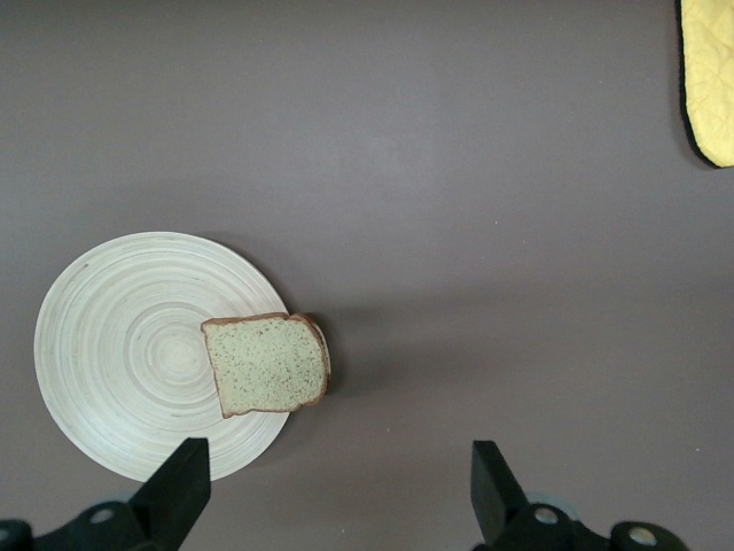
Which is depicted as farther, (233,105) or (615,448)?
(615,448)

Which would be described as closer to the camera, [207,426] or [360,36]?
[360,36]

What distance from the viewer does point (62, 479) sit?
1.854 feet

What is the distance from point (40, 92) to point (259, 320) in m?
0.357

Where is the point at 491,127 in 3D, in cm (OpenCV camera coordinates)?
(13.5, -17.1, 49.6)

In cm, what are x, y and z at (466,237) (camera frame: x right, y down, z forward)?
(11.0, -5.0, 51.4)

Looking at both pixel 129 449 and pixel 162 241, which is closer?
pixel 162 241

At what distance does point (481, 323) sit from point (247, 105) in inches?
14.43

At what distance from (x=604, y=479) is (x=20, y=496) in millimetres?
744

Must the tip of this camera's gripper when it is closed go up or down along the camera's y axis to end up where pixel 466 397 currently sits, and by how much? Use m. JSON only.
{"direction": "down", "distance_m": 0.080}

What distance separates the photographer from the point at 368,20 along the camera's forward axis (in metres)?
0.481

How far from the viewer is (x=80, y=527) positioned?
3.94 inches

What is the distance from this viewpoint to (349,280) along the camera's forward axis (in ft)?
1.715

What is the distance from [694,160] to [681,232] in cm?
8.1

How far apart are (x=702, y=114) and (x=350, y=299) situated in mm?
436

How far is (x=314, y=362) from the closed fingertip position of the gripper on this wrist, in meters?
0.312

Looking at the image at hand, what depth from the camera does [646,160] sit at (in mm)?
498

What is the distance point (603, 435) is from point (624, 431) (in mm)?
26

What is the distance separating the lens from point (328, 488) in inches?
22.02

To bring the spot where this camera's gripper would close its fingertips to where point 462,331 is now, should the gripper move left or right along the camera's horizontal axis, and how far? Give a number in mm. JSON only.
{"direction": "right", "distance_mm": 120}

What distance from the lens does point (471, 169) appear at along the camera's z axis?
19.80 inches

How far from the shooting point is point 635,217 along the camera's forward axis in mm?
507

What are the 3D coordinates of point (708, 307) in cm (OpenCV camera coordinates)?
(39.7, 3.1, 51.8)

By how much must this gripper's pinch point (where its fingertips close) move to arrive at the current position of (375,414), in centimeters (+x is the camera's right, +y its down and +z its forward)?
(1.6, 10.2, 38.1)

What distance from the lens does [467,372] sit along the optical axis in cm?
53.6
